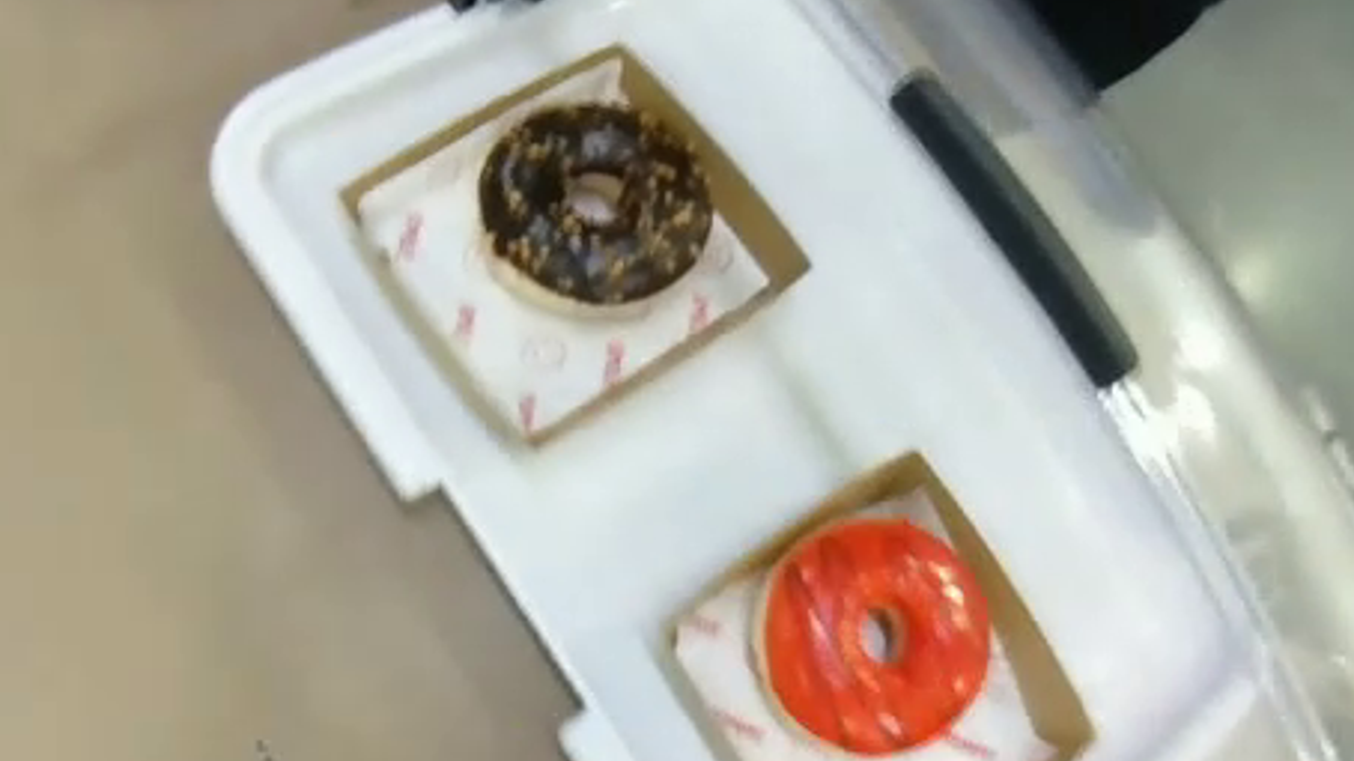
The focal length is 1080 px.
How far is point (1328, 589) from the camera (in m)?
0.268
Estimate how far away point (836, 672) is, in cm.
38.0
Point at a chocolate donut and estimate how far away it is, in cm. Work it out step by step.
Position in the image: (612, 255)
Endpoints: (486, 227), (706, 183)
Apparent span = √((706 - 486)² + (227 - 183)²) = 224 px
Actual span ≈ 8.9 cm
Depth = focal length × actual span / apparent span = 1080 × 8.9 / 224 = 42.9 cm
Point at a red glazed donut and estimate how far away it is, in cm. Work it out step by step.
Position in the image: (872, 625)
Endpoints: (873, 520), (873, 753)
Apparent span = 753 - 520 = 233 px
Actual span ≈ 8.7 cm
Depth = focal length × actual span / apparent span = 1080 × 8.7 / 233 = 40.3 cm
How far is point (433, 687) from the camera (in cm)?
39.5
